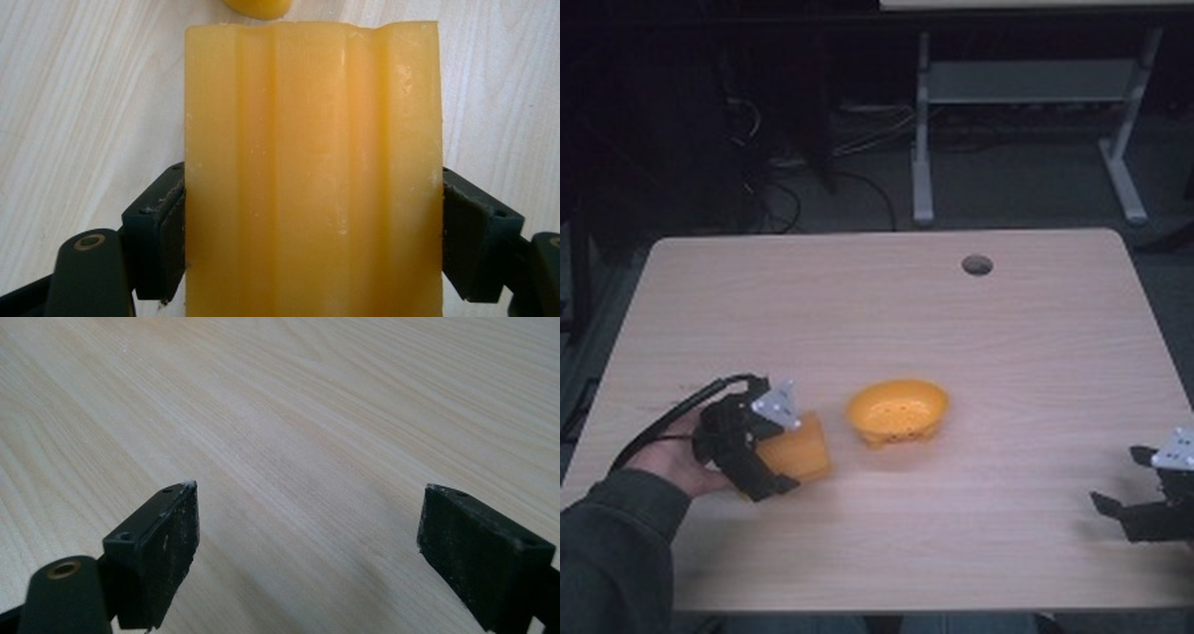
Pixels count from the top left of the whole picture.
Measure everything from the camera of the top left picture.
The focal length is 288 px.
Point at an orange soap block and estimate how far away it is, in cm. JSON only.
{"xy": [311, 172], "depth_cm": 7.3}
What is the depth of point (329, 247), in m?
0.07
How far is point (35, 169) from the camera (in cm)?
16.7
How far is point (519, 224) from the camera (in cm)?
6.3
